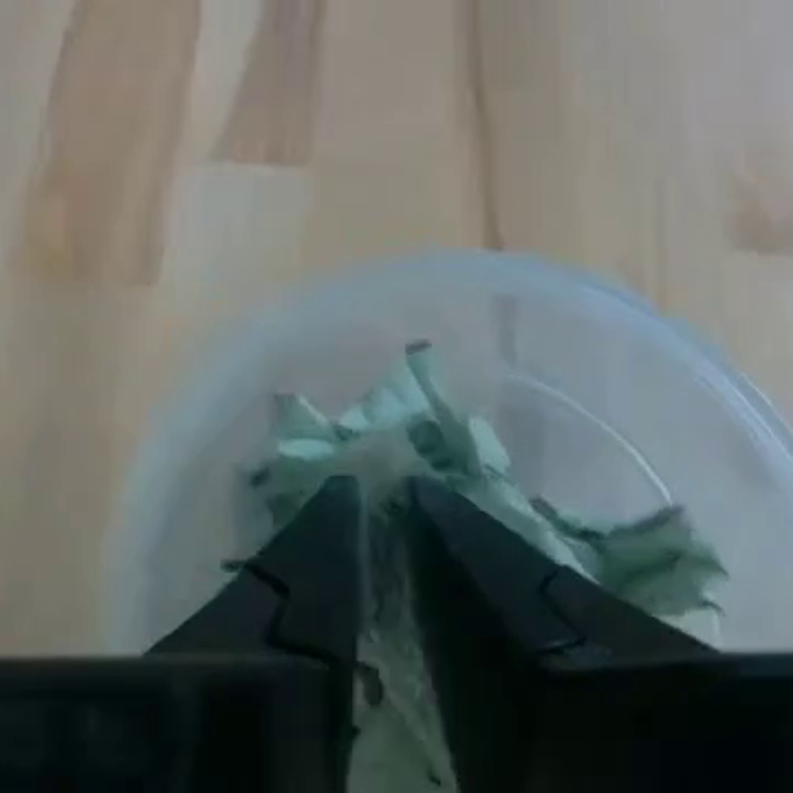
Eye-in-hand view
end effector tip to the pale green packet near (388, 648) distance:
2 centimetres
